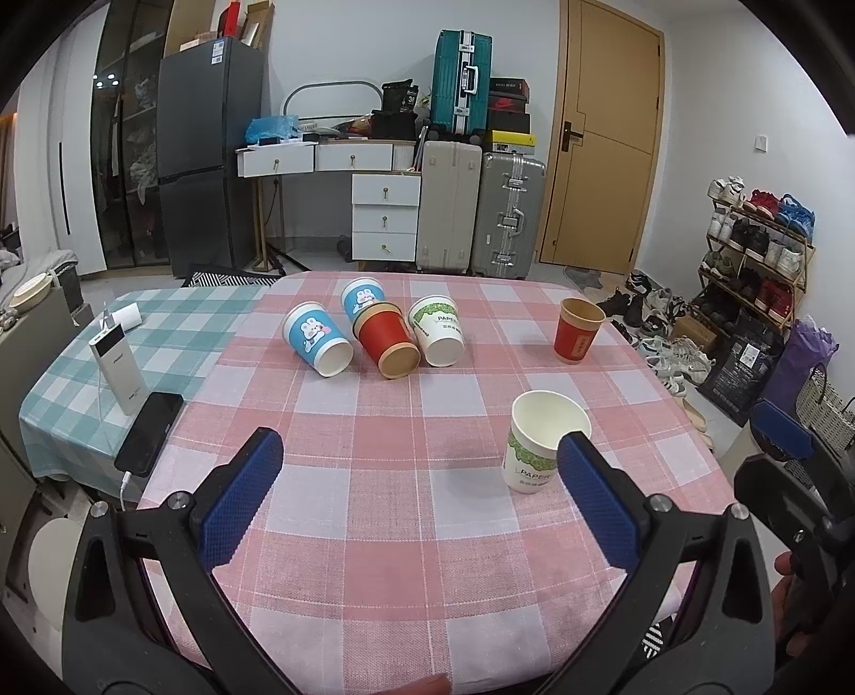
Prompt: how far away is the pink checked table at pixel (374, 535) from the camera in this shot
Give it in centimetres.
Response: That's 24.3 centimetres.

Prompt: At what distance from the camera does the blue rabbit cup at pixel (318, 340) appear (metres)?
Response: Looks like 0.388 metres.

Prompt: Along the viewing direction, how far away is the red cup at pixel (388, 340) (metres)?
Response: It's roughly 0.403 metres from the lens.

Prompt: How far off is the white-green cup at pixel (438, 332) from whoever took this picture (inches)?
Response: It's about 16.7 inches away.

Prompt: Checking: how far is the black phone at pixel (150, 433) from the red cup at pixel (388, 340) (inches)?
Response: About 15.8 inches, straight-line.

